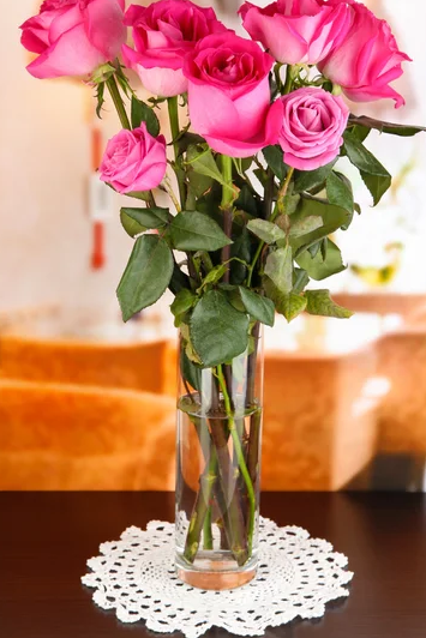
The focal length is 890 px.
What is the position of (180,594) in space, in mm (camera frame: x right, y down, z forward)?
(-37, 318, 1028)

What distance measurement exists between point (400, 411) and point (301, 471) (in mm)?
180

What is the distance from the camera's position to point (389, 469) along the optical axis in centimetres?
140

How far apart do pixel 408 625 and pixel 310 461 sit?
1.40 feet

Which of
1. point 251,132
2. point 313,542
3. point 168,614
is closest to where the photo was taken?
point 251,132

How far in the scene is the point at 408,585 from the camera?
1.08 metres

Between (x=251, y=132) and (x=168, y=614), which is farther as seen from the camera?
(x=168, y=614)

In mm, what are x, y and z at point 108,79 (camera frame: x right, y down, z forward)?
(-110, -252, 930)

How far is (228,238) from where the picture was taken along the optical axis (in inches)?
35.9

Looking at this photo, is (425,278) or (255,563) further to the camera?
(425,278)

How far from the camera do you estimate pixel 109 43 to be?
88 cm

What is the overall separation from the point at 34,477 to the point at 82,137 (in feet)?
1.72

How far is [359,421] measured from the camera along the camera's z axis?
1382 millimetres

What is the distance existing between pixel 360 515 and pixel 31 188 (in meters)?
0.68

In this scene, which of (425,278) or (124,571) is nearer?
(124,571)

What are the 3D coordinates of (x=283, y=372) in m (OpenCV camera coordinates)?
(0.11, 0.08, 1.36)

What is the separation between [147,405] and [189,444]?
350mm

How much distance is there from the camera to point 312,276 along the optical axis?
3.41 feet

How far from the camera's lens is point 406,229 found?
1.34 meters

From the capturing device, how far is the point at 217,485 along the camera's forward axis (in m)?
1.01

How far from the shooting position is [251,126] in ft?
2.69

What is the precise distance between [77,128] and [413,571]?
2.52 ft

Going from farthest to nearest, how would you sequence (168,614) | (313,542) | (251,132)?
(313,542) > (168,614) > (251,132)
